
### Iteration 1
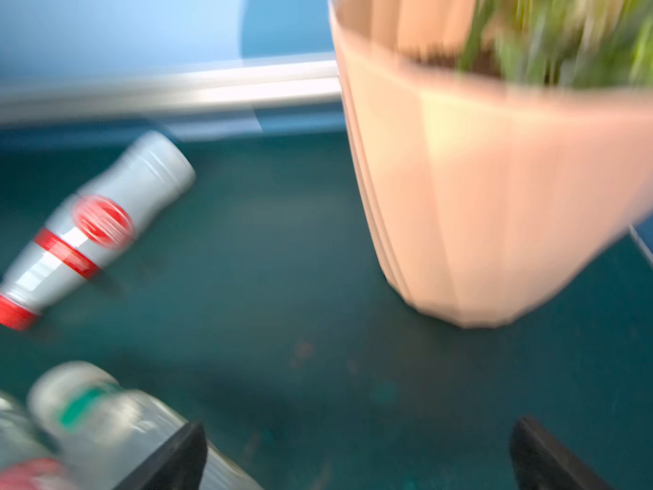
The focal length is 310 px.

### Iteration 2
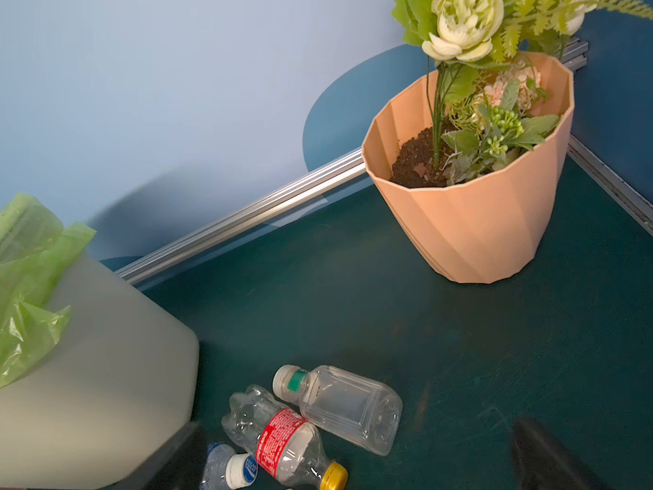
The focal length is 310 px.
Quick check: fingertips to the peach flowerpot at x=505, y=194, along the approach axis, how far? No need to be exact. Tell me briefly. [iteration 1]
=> 59 millimetres more.
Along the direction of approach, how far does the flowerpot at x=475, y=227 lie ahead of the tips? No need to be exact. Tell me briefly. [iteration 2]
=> About 208 millimetres.
